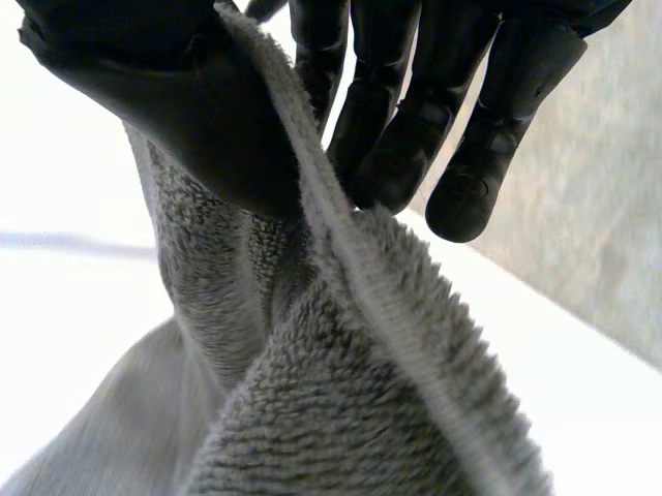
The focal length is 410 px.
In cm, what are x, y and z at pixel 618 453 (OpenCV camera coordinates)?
(30.7, 22.0, 42.6)

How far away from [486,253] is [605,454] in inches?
15.21

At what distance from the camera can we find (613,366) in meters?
0.55

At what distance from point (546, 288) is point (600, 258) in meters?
0.09

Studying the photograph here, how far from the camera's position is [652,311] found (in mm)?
566

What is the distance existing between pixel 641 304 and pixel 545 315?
0.13 meters

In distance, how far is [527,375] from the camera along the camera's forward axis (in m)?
0.49

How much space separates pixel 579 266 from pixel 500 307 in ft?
0.51

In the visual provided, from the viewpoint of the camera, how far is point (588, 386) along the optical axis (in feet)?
1.64

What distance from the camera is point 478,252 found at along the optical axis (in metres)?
0.76

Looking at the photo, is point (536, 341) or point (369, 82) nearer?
point (369, 82)

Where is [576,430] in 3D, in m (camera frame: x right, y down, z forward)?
(0.271, 0.202, 0.438)

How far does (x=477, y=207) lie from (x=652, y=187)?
61.0cm

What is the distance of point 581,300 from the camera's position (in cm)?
63.4

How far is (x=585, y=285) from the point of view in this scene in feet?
2.06

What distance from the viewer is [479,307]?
23.22 inches

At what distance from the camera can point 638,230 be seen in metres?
0.58

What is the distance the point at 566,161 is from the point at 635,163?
0.303ft

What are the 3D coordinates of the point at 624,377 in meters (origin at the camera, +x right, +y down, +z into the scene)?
(0.390, 0.175, 0.530)

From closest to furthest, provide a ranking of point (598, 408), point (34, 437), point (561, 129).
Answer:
point (34, 437), point (598, 408), point (561, 129)

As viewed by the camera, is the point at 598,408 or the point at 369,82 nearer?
the point at 369,82

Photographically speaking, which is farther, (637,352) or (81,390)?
(637,352)

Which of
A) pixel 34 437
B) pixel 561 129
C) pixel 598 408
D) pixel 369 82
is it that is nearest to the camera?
pixel 369 82
